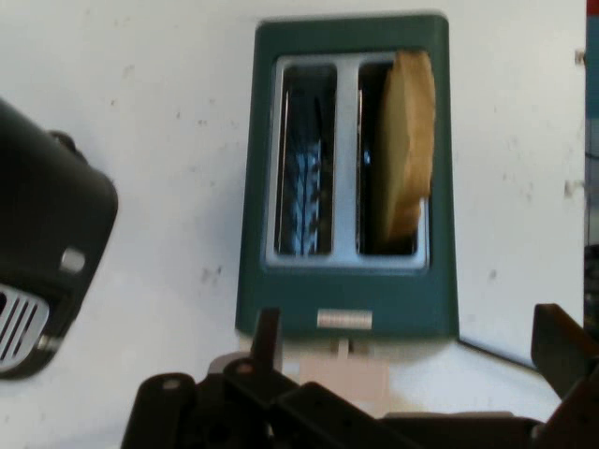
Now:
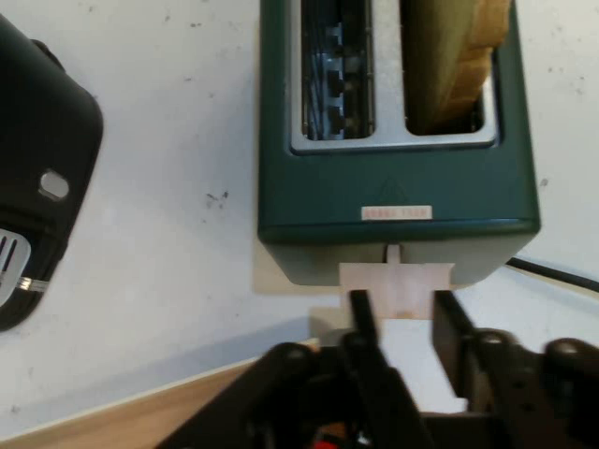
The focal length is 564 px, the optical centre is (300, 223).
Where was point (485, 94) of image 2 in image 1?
[419, 228]
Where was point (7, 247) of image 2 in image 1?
[29, 311]
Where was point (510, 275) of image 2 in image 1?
[459, 354]
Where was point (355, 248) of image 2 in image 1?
[313, 345]
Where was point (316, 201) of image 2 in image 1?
[283, 307]
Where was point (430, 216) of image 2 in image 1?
[370, 326]
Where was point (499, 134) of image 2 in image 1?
[428, 260]
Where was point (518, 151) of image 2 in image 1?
[441, 276]
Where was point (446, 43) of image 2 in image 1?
[390, 188]
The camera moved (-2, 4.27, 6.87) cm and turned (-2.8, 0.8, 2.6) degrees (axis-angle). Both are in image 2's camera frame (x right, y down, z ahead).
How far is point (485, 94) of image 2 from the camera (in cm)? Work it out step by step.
Match in image 1: (419, 228)
Lens distortion: small
Corrected for the turn = (419, 228) rotated by (2.8, -0.8, -2.6) degrees = (410, 195)
Shift in y = 195 - 94 = 101 px
Pixels from centre = 195 - 223 = -28 px
Depth = (focal length · move down - pixels from centre · move ahead) / shift = (564 · 4.27 - (-28) · 6.87) / 101 = (2408.28 - (-192.36)) / 101 = 2600.64 / 101 = 25.7 cm
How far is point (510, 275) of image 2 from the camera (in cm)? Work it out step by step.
Match in image 1: (459, 354)
Lens distortion: small
Corrected for the turn = (459, 354) rotated by (2.8, -0.8, -2.6) degrees = (454, 318)
Shift in x = 454 - 510 = -56 px
Pixels from centre = 454 - 300 = 154 px
Depth = (focal length · move right - pixels from centre · move ahead) / shift = (564 · (-2) - 154 · 6.87) / (-56) = (-1128 - 1057.98) / (-56) = -2185.98 / (-56) = 39.0 cm
